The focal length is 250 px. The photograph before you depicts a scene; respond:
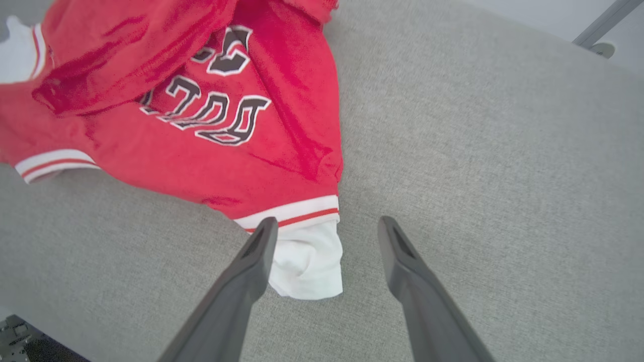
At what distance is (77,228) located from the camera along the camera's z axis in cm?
21.3

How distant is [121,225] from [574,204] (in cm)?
40.3

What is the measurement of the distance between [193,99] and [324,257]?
0.176 meters

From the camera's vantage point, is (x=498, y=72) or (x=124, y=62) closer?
(x=124, y=62)

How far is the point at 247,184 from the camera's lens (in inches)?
7.48

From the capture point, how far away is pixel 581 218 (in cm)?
21.7

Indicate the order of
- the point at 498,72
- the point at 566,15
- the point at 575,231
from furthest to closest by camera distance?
the point at 566,15 > the point at 498,72 > the point at 575,231

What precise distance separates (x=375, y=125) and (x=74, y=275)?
29.6 centimetres

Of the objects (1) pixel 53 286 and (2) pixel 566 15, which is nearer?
(1) pixel 53 286

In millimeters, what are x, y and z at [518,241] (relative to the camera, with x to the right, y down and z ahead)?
(167, 52, 208)

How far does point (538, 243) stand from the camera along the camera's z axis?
20.8 centimetres

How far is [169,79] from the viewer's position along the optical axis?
22.2cm

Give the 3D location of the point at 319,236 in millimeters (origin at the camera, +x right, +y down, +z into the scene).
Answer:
(-1, 41, 178)

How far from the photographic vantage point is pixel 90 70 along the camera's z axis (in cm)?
20.5

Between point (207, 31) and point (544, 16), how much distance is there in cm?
53.9

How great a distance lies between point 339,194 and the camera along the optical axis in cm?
21.0

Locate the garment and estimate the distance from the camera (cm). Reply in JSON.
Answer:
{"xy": [201, 151], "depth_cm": 19.5}

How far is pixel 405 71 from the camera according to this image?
0.808ft
